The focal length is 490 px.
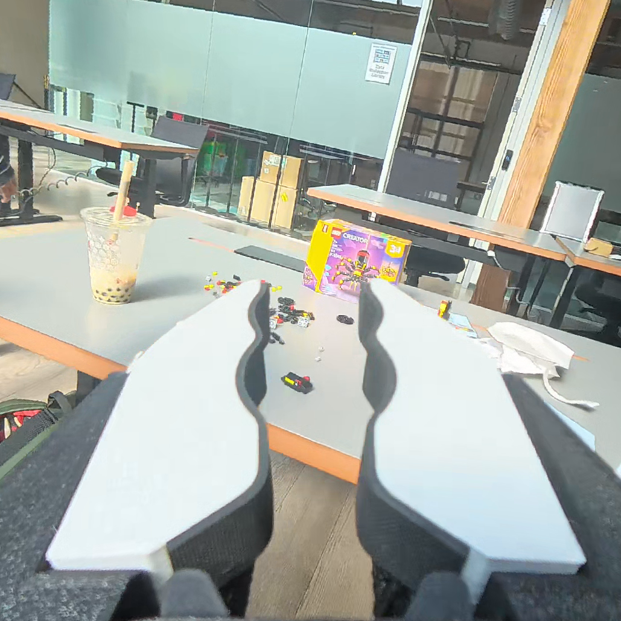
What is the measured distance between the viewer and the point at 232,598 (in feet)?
1.840

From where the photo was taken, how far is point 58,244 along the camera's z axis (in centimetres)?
93.0

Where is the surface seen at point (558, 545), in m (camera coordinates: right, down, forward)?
(0.033, 0.031, 0.063)

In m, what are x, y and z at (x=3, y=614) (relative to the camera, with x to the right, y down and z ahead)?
(-0.035, 0.035, 0.056)

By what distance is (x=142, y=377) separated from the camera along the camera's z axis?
0.091 meters

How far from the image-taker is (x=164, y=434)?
0.260 feet

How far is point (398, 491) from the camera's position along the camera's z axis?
0.070 metres

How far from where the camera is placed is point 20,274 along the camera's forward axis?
2.472 ft

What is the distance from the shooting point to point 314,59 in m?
4.388

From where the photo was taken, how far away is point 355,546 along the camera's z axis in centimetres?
129.8

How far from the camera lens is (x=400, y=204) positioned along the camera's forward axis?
2.573 metres
